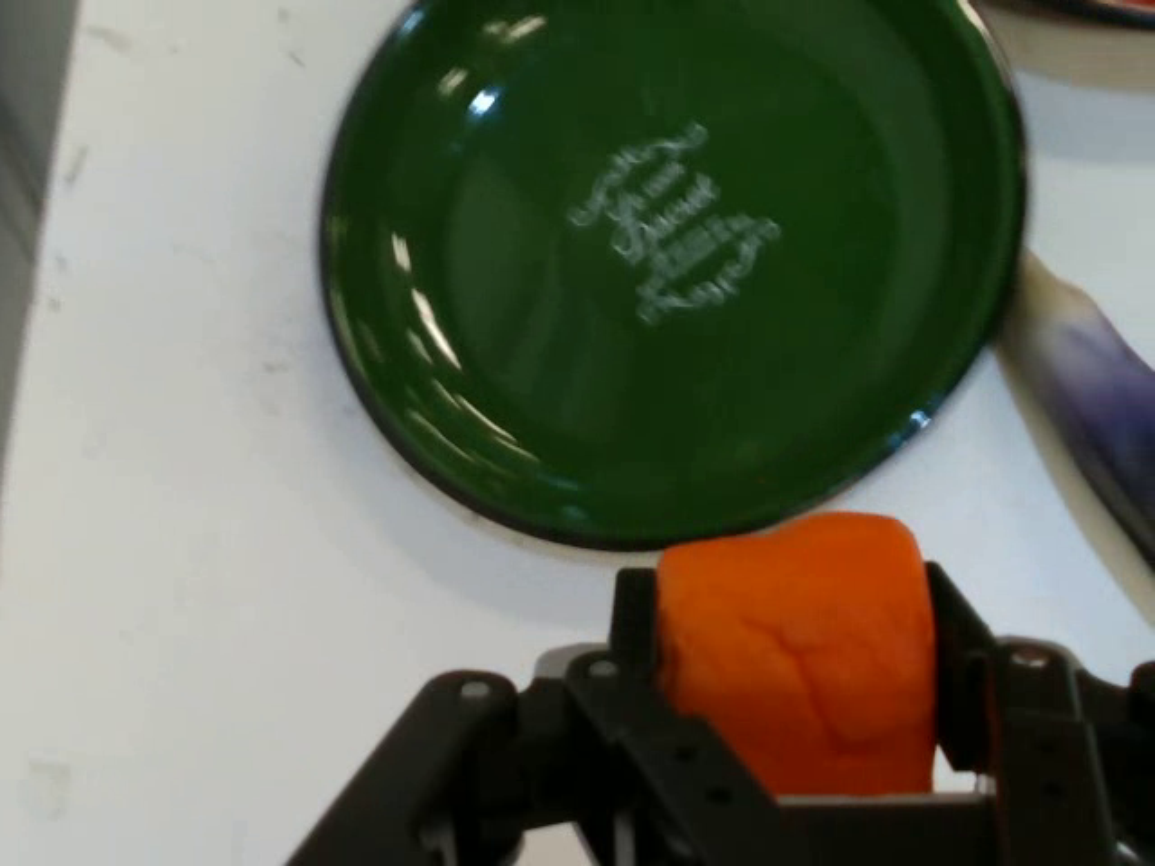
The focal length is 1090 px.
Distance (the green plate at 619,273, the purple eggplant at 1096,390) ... 15 cm
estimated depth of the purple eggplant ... 31 cm
